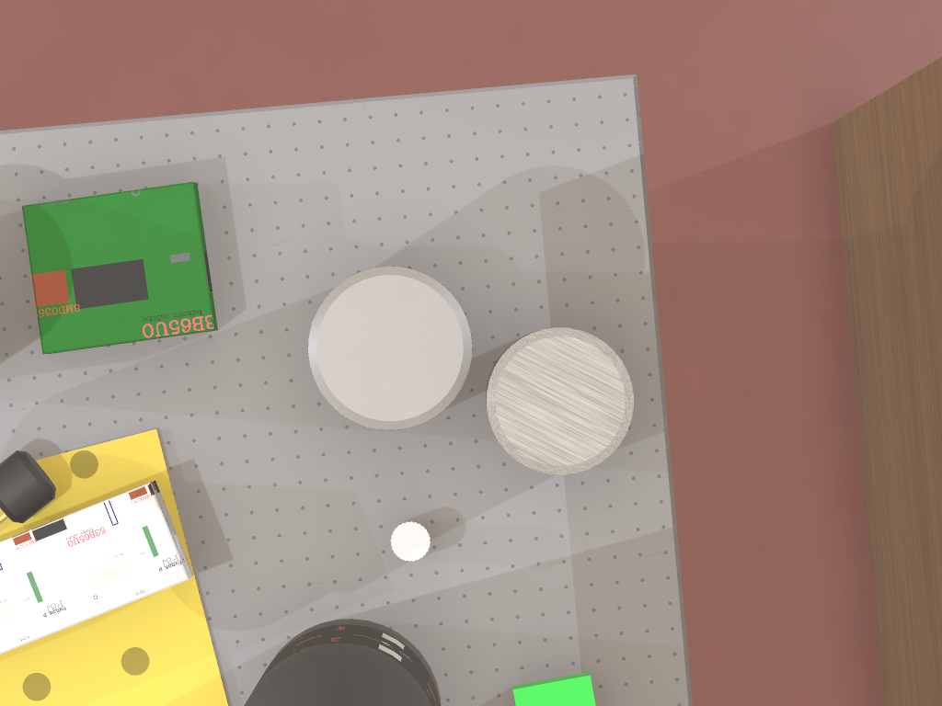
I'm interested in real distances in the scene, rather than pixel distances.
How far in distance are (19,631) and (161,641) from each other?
0.074 meters

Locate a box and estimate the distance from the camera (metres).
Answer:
(120, 267), 1.913 metres

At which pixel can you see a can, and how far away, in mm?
(390, 347), 1831 mm

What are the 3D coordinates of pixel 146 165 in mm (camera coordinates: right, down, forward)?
(-155, -89, 1941)

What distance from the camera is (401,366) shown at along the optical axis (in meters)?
1.831

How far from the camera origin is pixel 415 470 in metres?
1.941

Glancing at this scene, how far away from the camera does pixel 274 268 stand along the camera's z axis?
194.1 cm

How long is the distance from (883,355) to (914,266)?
0.772 feet

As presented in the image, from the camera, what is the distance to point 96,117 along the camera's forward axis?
284.9 centimetres

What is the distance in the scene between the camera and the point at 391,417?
6.007 feet

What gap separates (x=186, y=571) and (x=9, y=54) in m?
1.009

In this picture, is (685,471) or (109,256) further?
(685,471)

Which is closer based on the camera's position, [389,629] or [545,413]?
[545,413]

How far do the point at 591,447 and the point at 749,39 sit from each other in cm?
107.2

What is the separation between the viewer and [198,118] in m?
1.940

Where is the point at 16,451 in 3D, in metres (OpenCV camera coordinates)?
(-0.215, 0.047, 1.920)

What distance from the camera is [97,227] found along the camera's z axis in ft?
6.275

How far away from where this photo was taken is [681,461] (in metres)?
2.850
